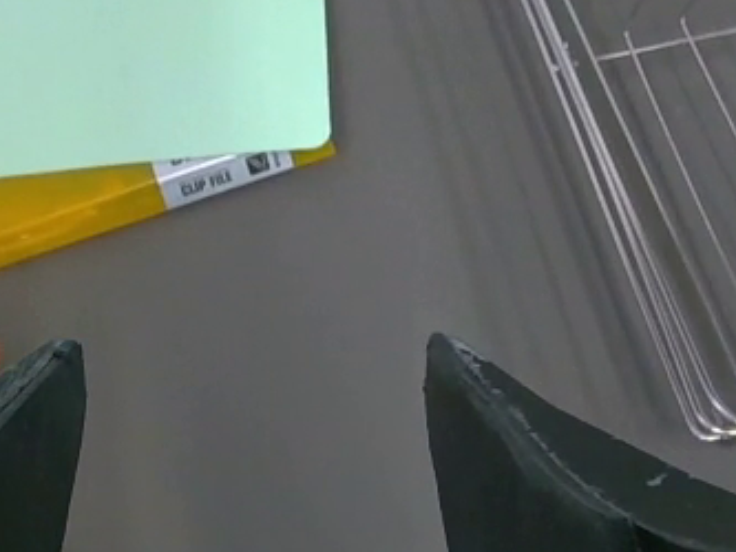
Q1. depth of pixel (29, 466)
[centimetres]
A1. 11.1cm

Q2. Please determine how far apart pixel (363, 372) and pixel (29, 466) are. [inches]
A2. 12.0in

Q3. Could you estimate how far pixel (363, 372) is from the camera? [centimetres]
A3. 41.1cm

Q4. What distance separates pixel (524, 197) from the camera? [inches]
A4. 17.6in

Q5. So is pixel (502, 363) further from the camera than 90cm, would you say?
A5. nope

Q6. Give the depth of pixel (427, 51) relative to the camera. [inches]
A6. 19.2in

